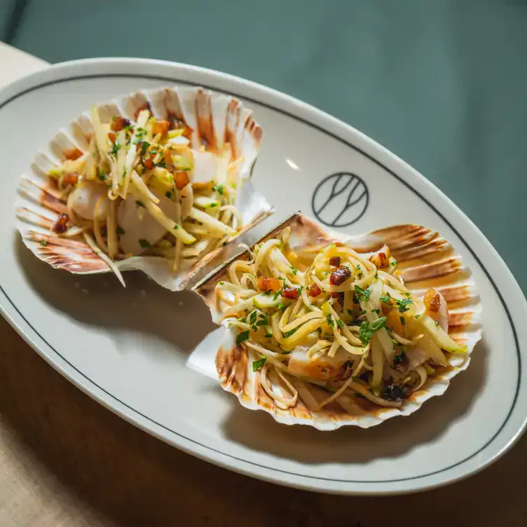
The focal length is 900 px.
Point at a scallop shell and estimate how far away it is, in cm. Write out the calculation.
Position in the image: (416, 274)
Opposite edges: (223, 387), (469, 272)
Apparent size = sqrt((469 - 223)**2 + (387 - 272)**2) = 272 px
True size ~ 11.5 cm
Distance = focal length * true size / apparent size = 900 * 11.5 / 272 = 38.1 cm
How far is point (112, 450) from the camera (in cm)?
36.1
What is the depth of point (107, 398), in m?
0.35
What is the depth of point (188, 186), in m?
0.40
